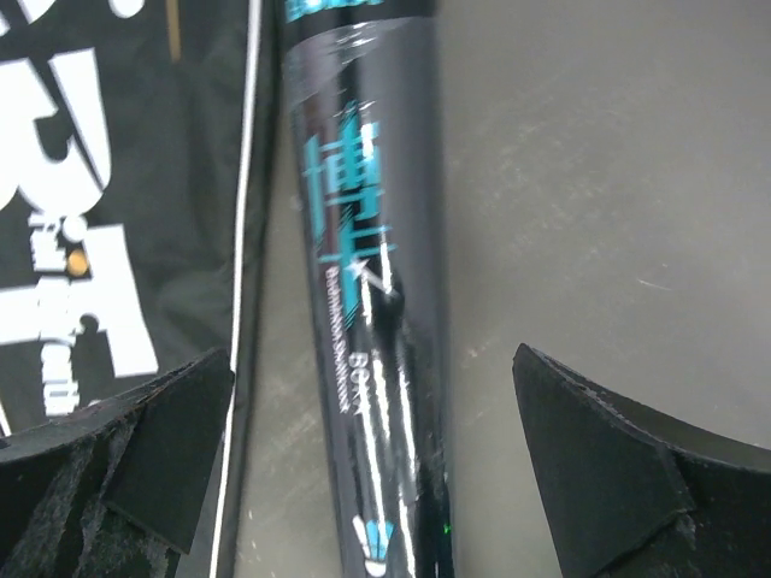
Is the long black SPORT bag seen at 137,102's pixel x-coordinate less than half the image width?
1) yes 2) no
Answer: 1) yes
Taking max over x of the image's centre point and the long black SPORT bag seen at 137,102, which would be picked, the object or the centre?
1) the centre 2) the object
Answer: 1) the centre
